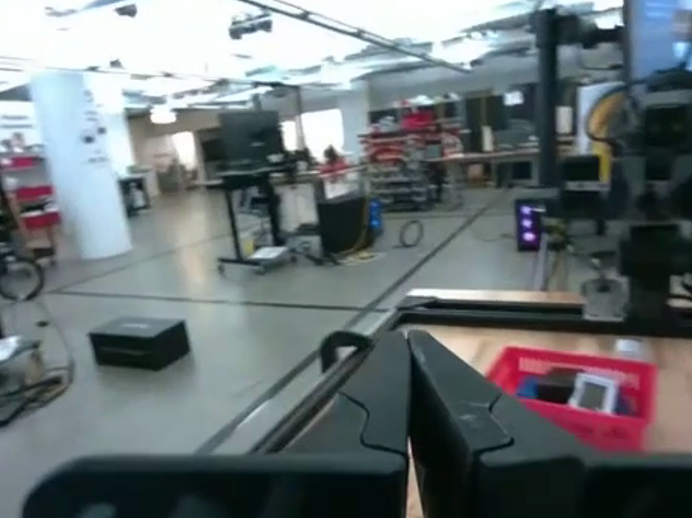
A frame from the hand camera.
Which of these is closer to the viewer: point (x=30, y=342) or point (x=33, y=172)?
point (x=30, y=342)
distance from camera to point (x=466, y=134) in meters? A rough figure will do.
5.5
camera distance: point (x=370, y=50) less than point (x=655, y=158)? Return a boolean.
false
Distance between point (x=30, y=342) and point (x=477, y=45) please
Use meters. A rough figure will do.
5.0
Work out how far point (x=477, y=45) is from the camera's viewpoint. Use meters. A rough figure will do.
5.4
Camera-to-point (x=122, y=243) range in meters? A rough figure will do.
5.5
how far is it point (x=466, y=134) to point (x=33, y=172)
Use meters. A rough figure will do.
4.8
